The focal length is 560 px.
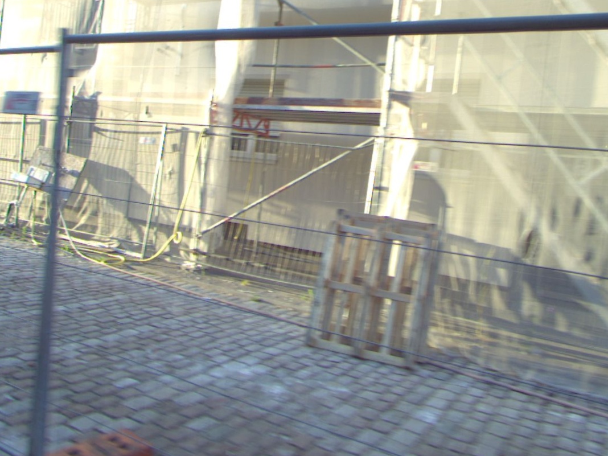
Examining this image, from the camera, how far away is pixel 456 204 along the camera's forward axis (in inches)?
315

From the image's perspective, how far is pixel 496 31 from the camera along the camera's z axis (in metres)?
1.30

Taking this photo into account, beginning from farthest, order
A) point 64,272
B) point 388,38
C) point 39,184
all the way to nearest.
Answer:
point 39,184 → point 64,272 → point 388,38

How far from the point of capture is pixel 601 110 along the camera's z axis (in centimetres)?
708

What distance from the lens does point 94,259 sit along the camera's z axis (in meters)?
8.22

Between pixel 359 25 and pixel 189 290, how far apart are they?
20.0 ft

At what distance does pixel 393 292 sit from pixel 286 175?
4.56 metres

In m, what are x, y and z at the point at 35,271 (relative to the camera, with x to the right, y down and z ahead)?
(-3.50, 0.54, 7.30)

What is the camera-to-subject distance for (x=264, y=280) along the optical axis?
725 centimetres

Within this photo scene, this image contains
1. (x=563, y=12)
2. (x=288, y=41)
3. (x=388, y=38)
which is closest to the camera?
(x=563, y=12)

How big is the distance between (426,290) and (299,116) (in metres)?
3.71

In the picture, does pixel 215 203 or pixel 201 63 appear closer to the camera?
pixel 215 203

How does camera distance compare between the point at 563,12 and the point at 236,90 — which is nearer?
the point at 563,12

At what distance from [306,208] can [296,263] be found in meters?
0.94

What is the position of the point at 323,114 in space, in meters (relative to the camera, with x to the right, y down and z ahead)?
(0.26, -1.49, 7.59)

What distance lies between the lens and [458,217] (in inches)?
315

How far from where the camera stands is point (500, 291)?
7.85 m

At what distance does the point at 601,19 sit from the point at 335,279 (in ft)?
14.5

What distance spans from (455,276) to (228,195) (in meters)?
4.15

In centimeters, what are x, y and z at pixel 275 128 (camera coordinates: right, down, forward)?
(-51, -170, 996)

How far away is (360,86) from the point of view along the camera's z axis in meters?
8.75

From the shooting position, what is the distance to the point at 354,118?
7696 millimetres

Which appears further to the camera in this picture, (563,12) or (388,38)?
(388,38)
